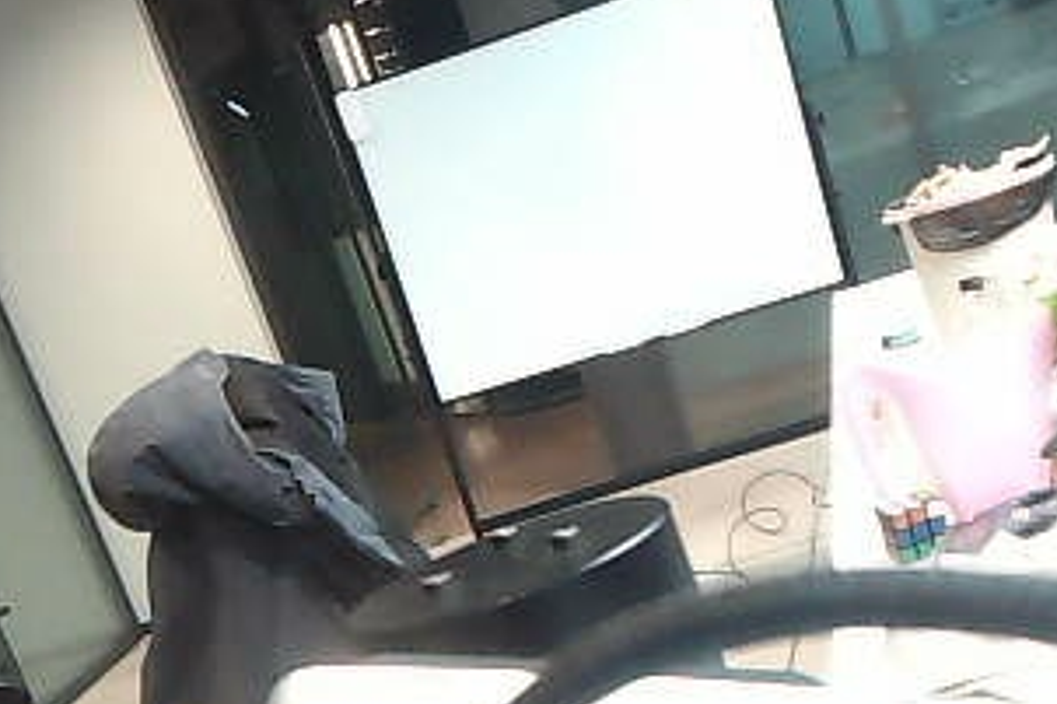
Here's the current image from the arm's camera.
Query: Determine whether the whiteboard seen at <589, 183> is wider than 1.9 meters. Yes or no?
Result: no
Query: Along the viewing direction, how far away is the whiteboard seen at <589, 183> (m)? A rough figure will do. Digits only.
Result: 4.4
